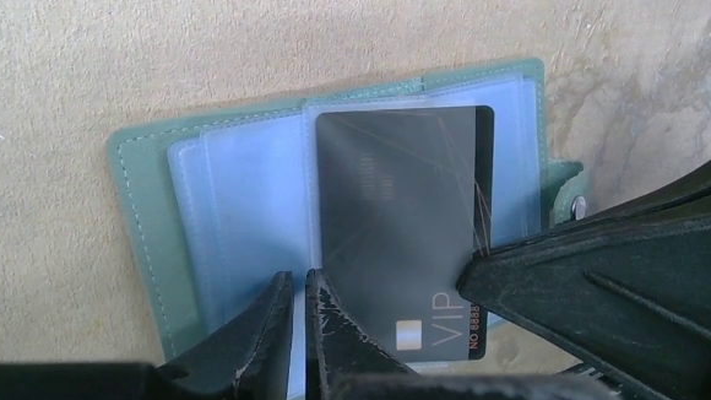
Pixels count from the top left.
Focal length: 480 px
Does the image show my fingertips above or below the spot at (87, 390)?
Above.
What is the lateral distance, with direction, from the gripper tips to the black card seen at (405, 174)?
Right: 3.3 centimeters.
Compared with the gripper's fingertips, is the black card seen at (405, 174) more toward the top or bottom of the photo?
Top.
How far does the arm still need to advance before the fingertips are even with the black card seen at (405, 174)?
2.5 centimeters.
